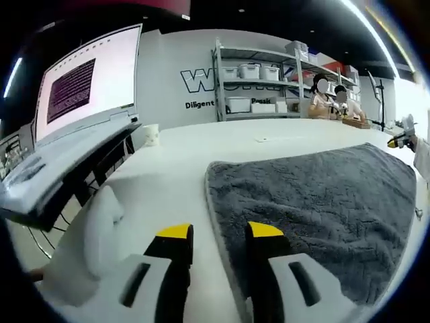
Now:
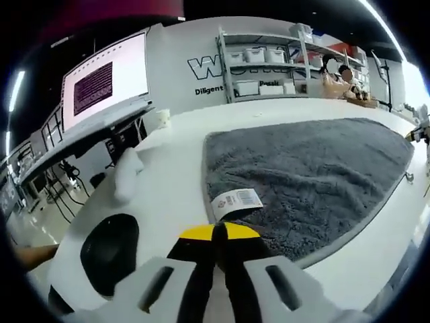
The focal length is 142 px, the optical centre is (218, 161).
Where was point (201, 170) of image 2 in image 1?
[211, 236]
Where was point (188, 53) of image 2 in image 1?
[182, 64]
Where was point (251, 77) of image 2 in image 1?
[243, 93]
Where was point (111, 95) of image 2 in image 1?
[87, 102]
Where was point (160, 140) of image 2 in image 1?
[149, 166]
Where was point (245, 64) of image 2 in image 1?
[239, 80]
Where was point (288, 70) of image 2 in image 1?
[281, 88]
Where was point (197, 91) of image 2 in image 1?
[187, 104]
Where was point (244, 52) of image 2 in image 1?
[239, 68]
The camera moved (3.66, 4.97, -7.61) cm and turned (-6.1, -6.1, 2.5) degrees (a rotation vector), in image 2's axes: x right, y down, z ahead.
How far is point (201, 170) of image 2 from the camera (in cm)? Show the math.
Match in image 1: (211, 236)
Lens distortion: too large to triangulate
Depth by eye ≈ 21.9 cm
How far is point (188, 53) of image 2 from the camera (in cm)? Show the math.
Match in image 1: (182, 64)
Lens distortion: too large to triangulate
Depth by eye ≈ 208.8 cm
